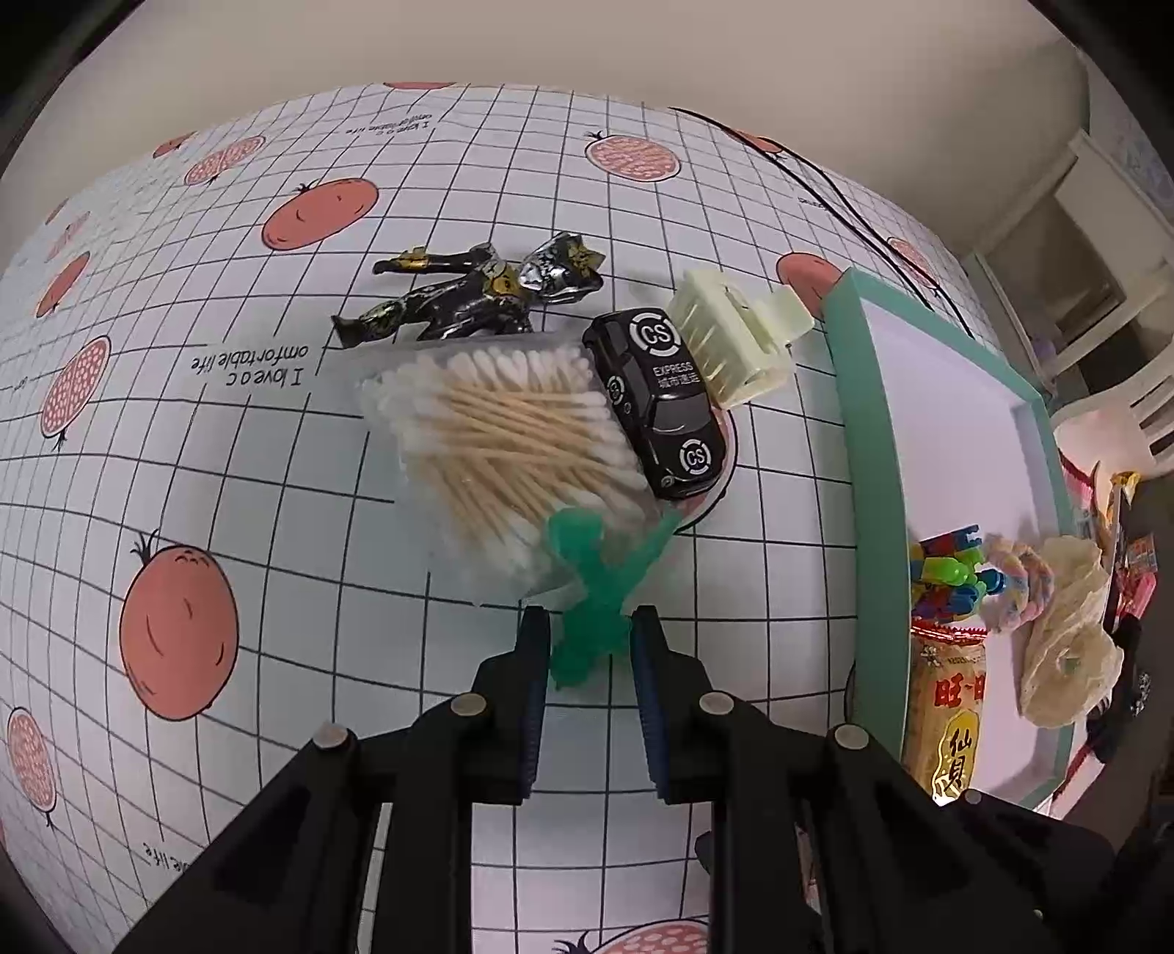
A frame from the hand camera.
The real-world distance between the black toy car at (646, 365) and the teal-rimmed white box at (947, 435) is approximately 20 centimetres.
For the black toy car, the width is 3 centimetres.
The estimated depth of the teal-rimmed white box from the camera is 20 centimetres.
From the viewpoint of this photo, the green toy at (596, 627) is 12 centimetres away.
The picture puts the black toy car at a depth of 14 centimetres.
